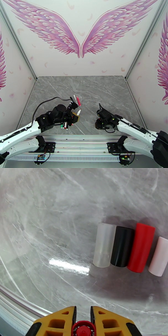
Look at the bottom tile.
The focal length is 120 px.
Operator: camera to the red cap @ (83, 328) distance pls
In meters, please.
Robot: I'd estimate 0.060 m.
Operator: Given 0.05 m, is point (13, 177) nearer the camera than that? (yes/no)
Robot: no
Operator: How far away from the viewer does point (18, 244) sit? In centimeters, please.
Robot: Looks like 14.1 cm.
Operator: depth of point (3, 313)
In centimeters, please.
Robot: I'd say 23.6 cm.
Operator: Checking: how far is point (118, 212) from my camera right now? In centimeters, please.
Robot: Looks like 9.3 cm.
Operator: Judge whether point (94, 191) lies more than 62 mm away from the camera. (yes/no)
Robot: yes
